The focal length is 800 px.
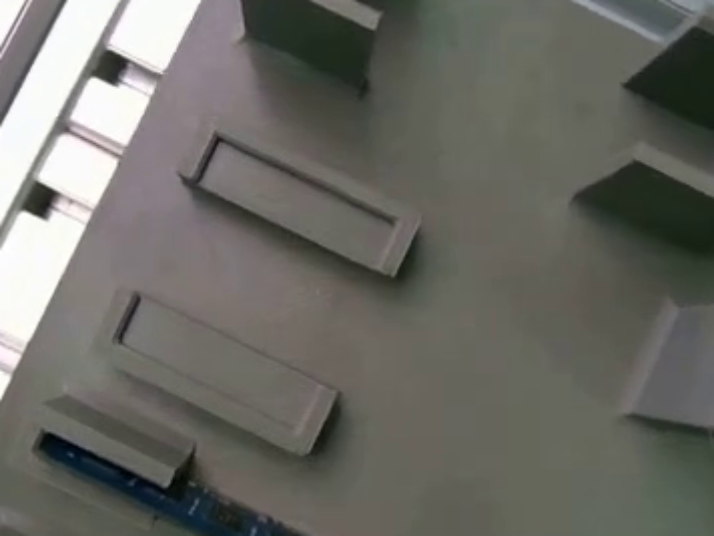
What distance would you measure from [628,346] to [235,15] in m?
0.131

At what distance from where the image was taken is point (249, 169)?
19.3cm

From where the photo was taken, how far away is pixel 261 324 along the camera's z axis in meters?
0.199

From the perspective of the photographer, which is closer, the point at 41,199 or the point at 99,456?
the point at 99,456

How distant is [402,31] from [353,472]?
4.47 inches

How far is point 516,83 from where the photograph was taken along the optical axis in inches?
8.27

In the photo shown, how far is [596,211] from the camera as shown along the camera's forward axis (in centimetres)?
20.7

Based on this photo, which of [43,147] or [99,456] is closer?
[99,456]

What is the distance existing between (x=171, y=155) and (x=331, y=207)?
0.044 meters

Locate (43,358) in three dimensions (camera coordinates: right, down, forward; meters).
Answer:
(-0.079, 0.023, 0.194)

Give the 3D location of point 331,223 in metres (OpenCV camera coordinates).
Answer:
(-0.006, -0.010, 0.193)

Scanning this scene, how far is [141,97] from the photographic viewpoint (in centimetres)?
21.0

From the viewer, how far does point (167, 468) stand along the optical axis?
0.561 ft

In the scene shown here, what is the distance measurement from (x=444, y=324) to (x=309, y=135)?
2.31 inches

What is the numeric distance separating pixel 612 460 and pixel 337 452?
7.0 centimetres

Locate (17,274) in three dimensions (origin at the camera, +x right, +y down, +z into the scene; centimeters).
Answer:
(-8.8, 0.1, 20.1)

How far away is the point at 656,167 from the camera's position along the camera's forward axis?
0.170 metres

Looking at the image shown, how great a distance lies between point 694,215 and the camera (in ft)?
0.599

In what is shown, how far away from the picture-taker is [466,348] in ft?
0.664

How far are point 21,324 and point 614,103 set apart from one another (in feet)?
0.536
